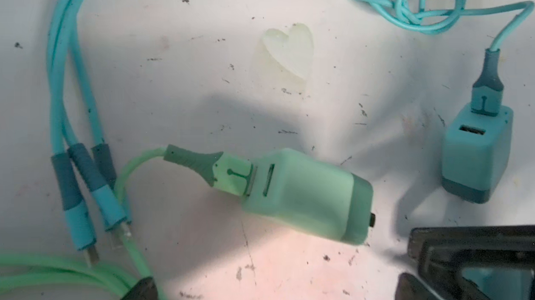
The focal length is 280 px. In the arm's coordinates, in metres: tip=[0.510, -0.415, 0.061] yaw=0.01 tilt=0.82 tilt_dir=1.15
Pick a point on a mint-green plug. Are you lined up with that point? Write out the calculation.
Mint-green plug: at (303, 194)
Spot straight below the gripper: (234, 264)
Error right in the image ≈ 0.014 m
Error up in the image ≈ 0.028 m
Image right, in the arm's axes = (cos(yaw), sin(yaw)) = (cos(0.01), sin(0.01)) = (1.000, 0.010)
Image up, in the arm's axes = (-sin(yaw), cos(yaw)) = (-0.010, 1.000)
Move = error right · image right + error up · image up = 0.014 · (1.000, 0.010) + 0.028 · (-0.010, 1.000) = (0.014, 0.028) m
Target = tip + move = (0.510, -0.415) + (0.014, 0.028) = (0.524, -0.387) m
Distance to move = √(0.014² + 0.028²) = 0.031 m
Lined up (within 0.02 m)? 0.031 ≥ 0.02, so no
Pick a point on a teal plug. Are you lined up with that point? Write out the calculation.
Teal plug: at (476, 149)
Spot straight below the gripper: (234, 264)
Error right in the image ≈ 0.133 m
Error up in the image ≈ 0.054 m
Image right, in the arm's axes = (cos(yaw), sin(yaw)) = (cos(0.01), sin(0.01)) = (1.000, 0.010)
Image up, in the arm's axes = (-sin(yaw), cos(yaw)) = (-0.010, 1.000)
Move = error right · image right + error up · image up = 0.133 · (1.000, 0.010) + 0.054 · (-0.010, 1.000) = (0.132, 0.055) m
Target = tip + move = (0.510, -0.415) + (0.132, 0.055) = (0.642, -0.360) m
Distance to move = √(0.132² + 0.055²) = 0.143 m
Lined up (within 0.02 m)? 0.143 ≥ 0.02, so no
